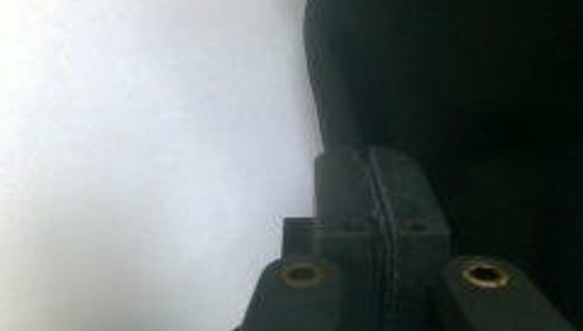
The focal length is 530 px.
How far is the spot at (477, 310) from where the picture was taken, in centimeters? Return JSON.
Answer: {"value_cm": 6.4}
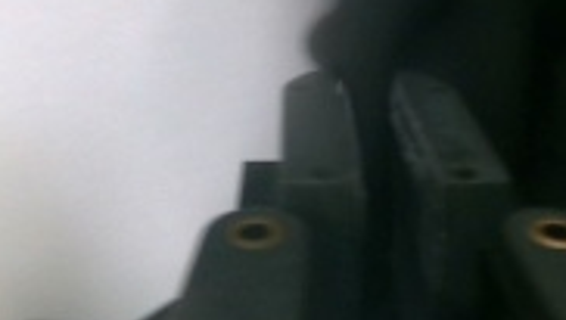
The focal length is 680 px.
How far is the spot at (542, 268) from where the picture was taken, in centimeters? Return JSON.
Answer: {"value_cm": 6.8}
